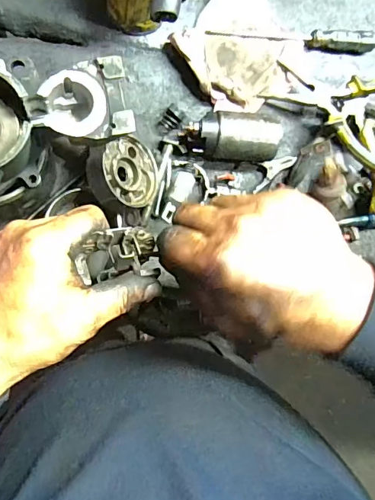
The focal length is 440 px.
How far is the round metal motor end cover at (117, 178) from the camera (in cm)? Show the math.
Edges: (126, 136), (126, 210)
Real size ≈ 8.2 cm
Size in pixels = 210 − 136 = 74 px
Depth = focal length × real size ÷ size in pixels = 440 × 8.2 ÷ 74 = 48.8 cm
